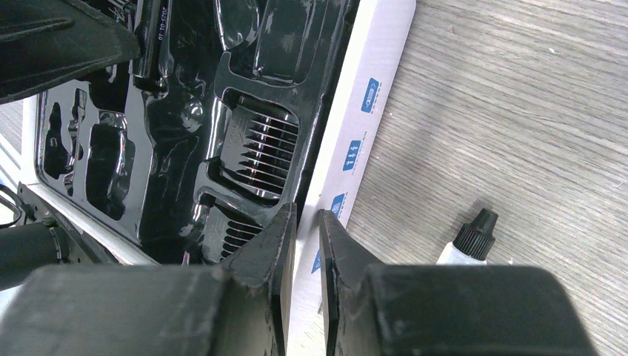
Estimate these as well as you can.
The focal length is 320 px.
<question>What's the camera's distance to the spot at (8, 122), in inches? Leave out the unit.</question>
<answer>16.3</answer>
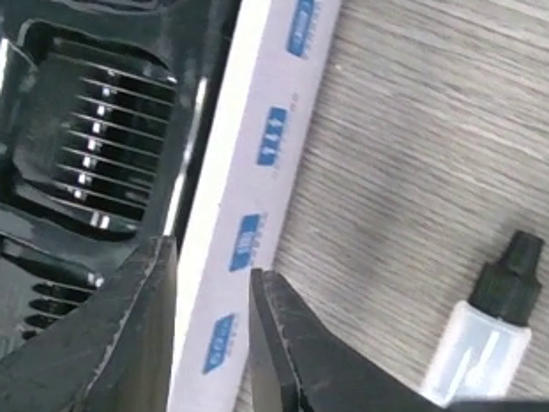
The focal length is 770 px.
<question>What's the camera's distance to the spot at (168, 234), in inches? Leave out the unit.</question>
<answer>7.5</answer>
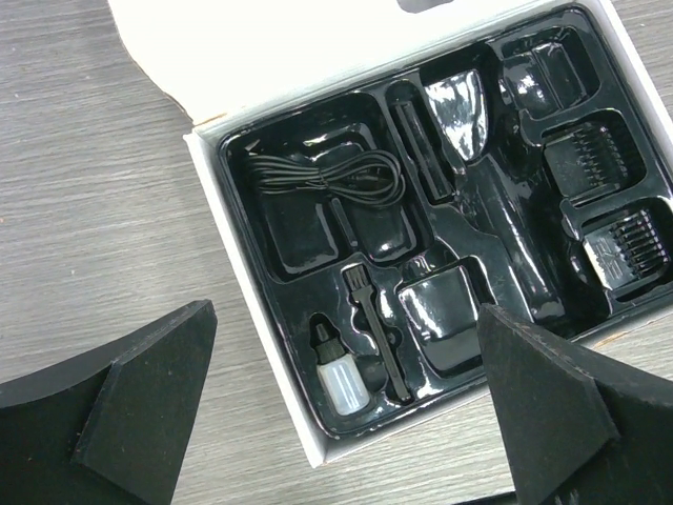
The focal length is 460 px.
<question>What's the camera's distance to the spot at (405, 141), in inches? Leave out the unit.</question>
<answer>11.0</answer>
